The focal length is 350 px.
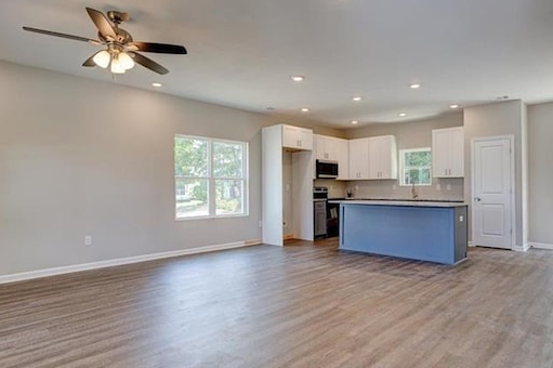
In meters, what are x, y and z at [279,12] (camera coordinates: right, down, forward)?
(0.03, -1.55, 3.19)

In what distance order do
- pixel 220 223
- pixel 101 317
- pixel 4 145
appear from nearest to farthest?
pixel 101 317
pixel 4 145
pixel 220 223

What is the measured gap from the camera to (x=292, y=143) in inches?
295

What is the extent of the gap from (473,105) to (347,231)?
137 inches

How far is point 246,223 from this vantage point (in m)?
7.33

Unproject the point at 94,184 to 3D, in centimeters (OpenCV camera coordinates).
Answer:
(-268, 1, 538)

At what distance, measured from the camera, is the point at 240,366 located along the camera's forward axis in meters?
2.37

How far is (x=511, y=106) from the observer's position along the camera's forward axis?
637 cm

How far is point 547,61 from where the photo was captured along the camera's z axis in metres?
4.28

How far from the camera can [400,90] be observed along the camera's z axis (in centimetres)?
574

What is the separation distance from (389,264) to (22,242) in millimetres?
5050

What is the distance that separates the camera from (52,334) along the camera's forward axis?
9.77ft

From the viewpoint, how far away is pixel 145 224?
233 inches

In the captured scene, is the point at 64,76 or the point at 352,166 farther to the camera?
the point at 352,166

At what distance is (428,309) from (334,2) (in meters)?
2.94

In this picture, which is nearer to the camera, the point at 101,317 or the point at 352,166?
the point at 101,317

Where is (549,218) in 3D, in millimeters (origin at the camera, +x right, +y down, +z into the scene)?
(5120, 640, 6416)

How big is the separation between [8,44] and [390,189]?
25.3ft

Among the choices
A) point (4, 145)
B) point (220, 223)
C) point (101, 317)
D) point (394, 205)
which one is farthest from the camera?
point (220, 223)

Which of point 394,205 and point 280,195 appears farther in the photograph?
point 280,195

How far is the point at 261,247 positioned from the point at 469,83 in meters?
4.62

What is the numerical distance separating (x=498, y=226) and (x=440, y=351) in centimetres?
506

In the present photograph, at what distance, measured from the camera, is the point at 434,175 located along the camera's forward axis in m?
7.66
